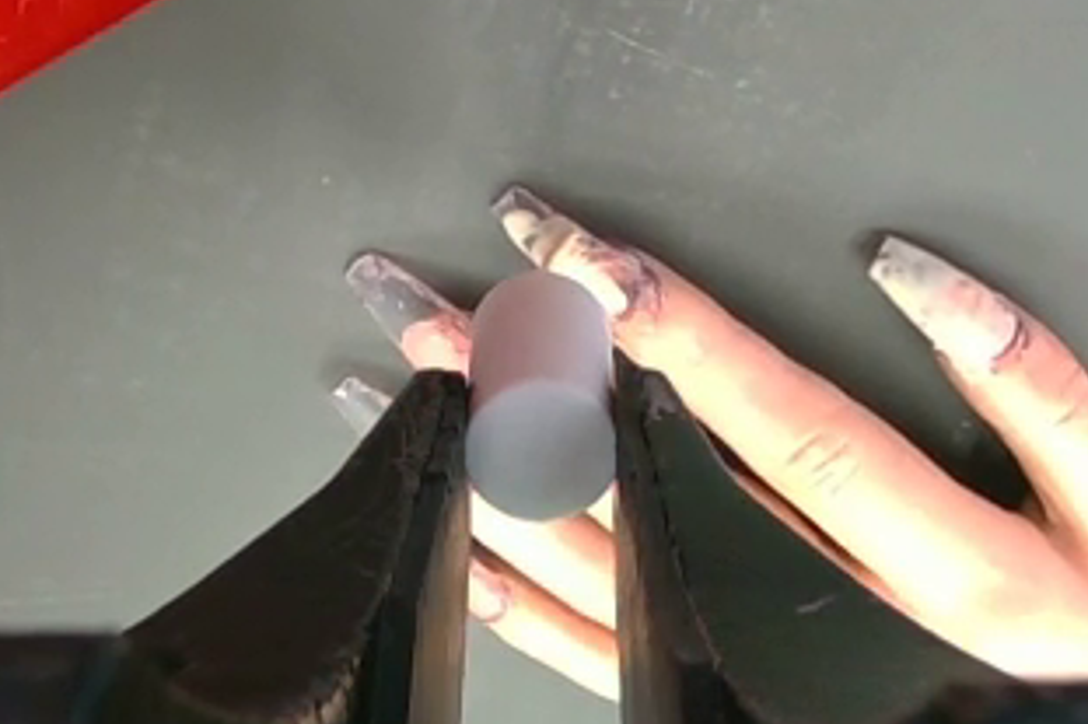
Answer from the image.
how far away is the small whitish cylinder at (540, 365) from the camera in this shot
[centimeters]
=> 14
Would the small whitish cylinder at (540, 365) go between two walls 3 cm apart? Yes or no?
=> Yes
